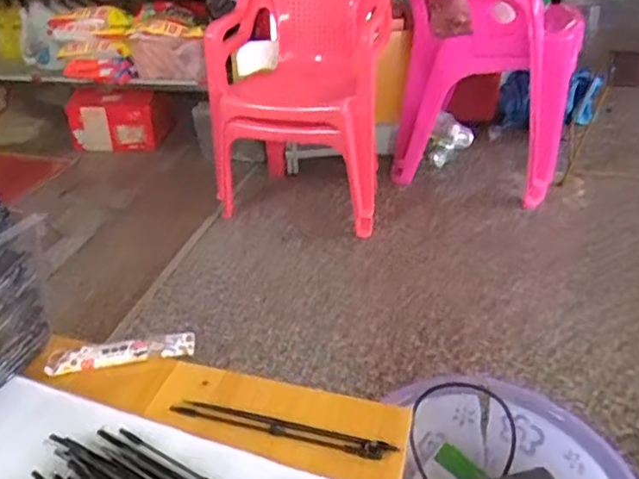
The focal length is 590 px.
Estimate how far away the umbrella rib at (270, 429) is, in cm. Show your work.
Opposite edges: (173, 405), (389, 453)
Real span ≈ 17.6 cm
Apparent span = √((389 - 173)² + (453 - 405)²) = 221 px
Depth = focal length · real span / apparent span = 590 · 17.6 / 221 = 47.0 cm
